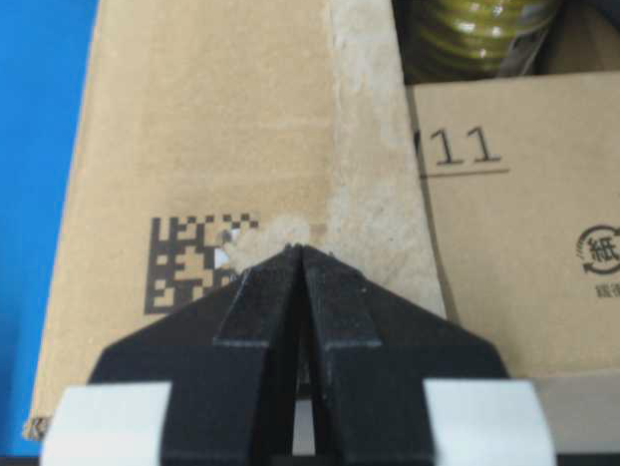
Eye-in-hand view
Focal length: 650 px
Need the farther of the spot at (x=192, y=386) and the spot at (x=59, y=278) from the camera. Answer: The spot at (x=59, y=278).
Depth estimate for the spot at (x=182, y=408), please. Measure in millimetres. Answer: 80 mm.
500 mm: is the spot at (x=18, y=224) farther than that from the camera? (yes/no) Answer: No.
How far is the spot at (x=203, y=103) from me, looking through this camera (millimetres)? Answer: 196 mm.
I'd like to know the distance between the spot at (x=188, y=236) and the spot at (x=192, y=386). Measure in millimetres. Answer: 90 mm.
